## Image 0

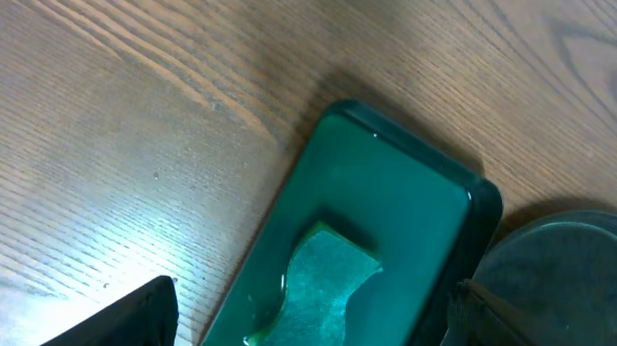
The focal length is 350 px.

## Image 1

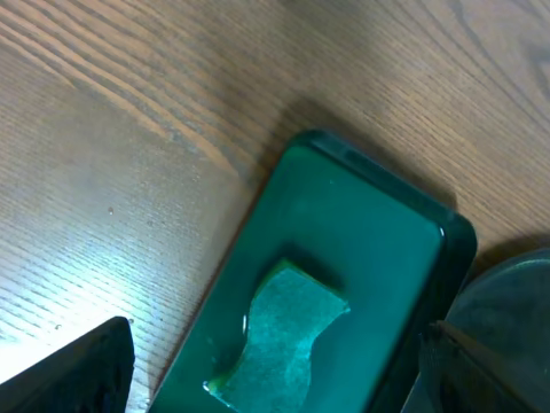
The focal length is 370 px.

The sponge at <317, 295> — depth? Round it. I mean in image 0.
About 11 inches.
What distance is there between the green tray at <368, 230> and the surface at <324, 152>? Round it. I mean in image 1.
About 3 inches.
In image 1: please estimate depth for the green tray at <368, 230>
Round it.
About 13 inches.
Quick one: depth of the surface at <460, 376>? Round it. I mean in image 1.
About 3 inches.
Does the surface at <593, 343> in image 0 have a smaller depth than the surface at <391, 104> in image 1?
No.
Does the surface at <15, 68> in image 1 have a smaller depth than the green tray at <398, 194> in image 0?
Yes.
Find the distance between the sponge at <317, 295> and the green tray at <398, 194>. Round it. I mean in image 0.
About 5 inches.
